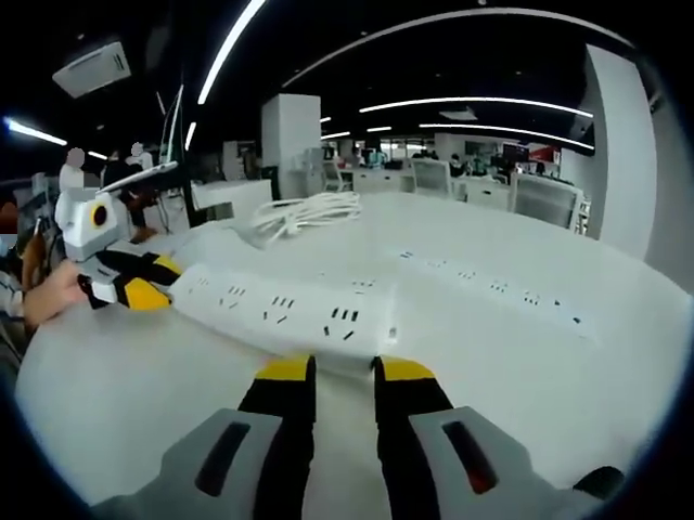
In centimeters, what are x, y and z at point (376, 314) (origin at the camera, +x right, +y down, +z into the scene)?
(1.9, 3.5, 14.0)

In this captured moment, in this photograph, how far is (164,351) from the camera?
127 mm

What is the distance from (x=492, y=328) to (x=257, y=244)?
1.090 feet

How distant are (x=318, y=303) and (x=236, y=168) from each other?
5277 mm

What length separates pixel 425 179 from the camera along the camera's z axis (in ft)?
6.425

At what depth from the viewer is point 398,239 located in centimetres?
36.3

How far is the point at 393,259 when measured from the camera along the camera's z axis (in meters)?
0.292

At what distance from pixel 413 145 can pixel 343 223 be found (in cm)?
460.0

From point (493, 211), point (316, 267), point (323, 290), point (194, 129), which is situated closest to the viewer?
point (323, 290)

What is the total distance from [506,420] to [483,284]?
0.550 feet

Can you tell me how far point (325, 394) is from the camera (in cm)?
11.3

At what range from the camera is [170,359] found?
12.2cm

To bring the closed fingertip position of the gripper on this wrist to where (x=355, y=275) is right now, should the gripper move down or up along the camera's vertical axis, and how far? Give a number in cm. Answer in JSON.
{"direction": "up", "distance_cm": 3.7}

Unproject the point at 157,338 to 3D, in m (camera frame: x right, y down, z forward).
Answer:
(-0.164, 0.069, 0.139)

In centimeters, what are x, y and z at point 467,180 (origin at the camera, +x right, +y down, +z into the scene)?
(113.8, -73.5, 183.4)

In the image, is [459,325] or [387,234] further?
[387,234]

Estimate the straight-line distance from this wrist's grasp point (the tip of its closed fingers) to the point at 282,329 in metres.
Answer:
0.057

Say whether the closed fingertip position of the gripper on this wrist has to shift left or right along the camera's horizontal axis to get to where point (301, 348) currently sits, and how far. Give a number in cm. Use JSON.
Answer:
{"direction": "left", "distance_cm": 4.0}

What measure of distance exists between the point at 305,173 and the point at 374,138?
1.902 metres

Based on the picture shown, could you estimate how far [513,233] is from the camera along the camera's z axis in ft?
1.352

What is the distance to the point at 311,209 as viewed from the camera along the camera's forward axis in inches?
15.81

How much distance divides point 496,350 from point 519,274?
16.5 cm

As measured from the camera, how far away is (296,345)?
138mm

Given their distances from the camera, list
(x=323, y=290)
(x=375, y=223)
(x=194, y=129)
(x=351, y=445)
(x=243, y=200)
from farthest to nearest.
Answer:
(x=194, y=129), (x=243, y=200), (x=375, y=223), (x=323, y=290), (x=351, y=445)

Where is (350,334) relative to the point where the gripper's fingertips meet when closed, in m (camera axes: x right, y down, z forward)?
(-0.009, -0.010, 0.004)

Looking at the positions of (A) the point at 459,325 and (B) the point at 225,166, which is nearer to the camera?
(A) the point at 459,325

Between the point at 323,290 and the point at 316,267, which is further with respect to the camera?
the point at 316,267
